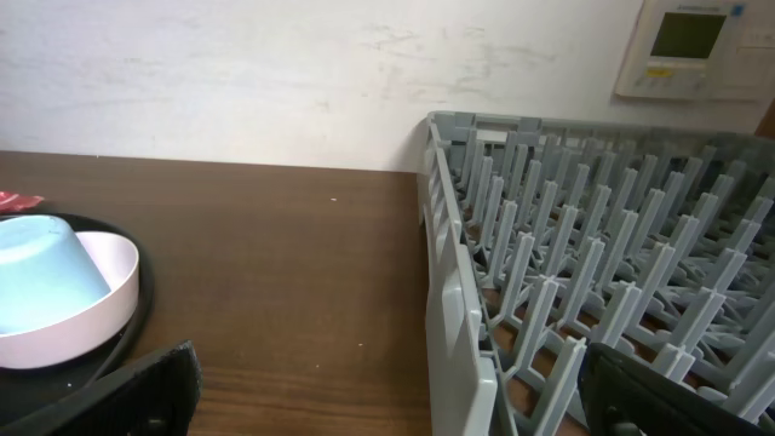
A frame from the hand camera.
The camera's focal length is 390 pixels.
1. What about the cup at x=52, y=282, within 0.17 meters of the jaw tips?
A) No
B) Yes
A)
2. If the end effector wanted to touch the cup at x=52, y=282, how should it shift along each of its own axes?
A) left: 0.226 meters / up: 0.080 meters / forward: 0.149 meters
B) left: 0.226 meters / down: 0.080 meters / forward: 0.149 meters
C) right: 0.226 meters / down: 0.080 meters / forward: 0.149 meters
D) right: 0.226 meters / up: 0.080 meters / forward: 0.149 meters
B)
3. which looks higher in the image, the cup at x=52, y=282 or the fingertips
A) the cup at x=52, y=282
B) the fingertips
A)
